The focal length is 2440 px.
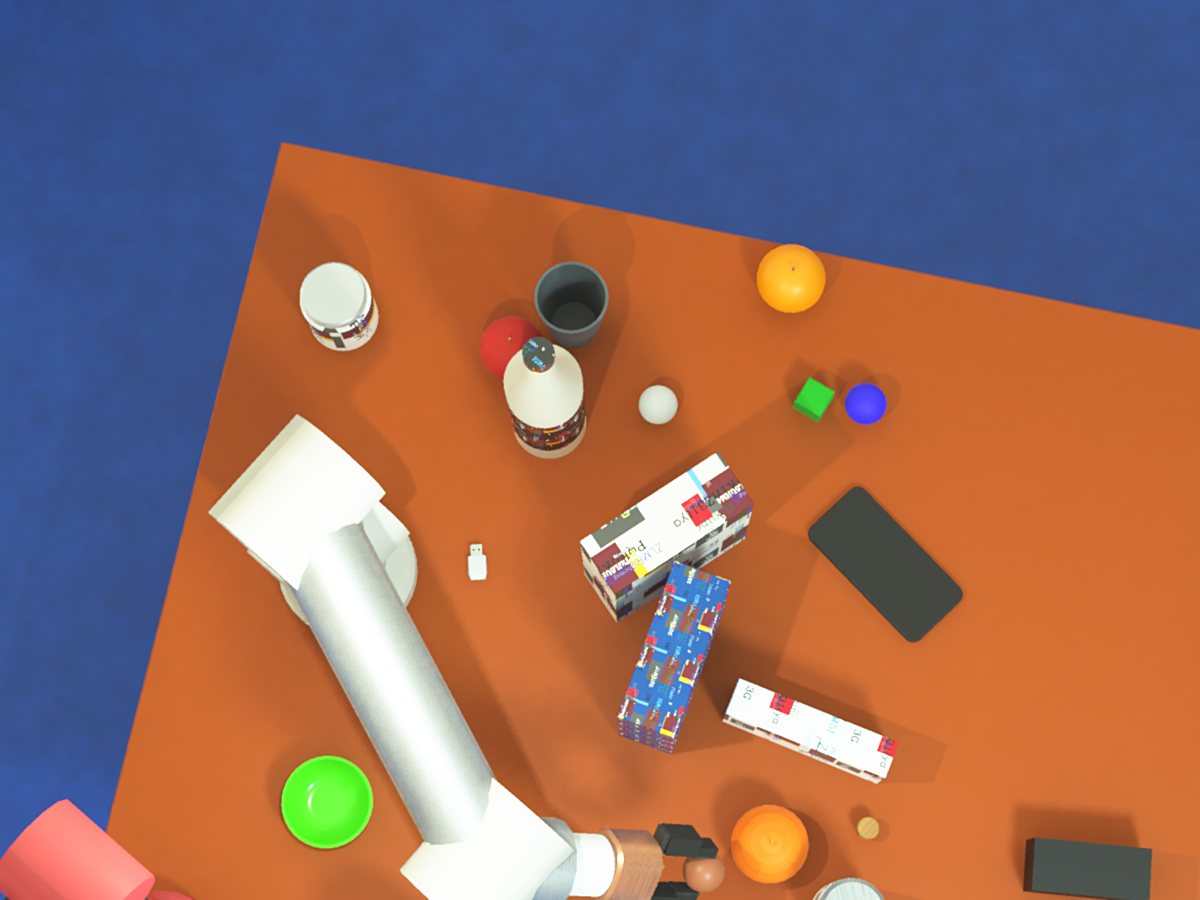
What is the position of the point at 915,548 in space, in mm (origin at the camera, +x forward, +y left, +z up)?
(2490, -322, -101)

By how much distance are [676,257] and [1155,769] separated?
2.353ft

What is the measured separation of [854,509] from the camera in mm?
2499

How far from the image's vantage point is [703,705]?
2469 millimetres

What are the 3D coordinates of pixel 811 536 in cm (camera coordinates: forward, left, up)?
(249.4, -21.6, -8.8)

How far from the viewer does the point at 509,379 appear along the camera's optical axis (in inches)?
91.90

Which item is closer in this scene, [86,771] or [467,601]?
[467,601]

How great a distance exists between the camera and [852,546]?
249.2 cm

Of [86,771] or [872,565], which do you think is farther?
[86,771]

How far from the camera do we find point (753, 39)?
3.47 meters

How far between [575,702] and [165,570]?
103.3cm

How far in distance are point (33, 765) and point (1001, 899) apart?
1.44 meters

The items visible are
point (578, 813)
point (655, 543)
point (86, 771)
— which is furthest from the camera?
point (86, 771)

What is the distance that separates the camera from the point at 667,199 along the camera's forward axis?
3.43 m

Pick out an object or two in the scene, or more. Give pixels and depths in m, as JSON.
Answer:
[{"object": "cylinder", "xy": [867, 828], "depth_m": 2.421}]

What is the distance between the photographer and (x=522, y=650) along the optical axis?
248.3cm

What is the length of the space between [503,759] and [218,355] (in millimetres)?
1116

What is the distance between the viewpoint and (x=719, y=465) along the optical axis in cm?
230.9
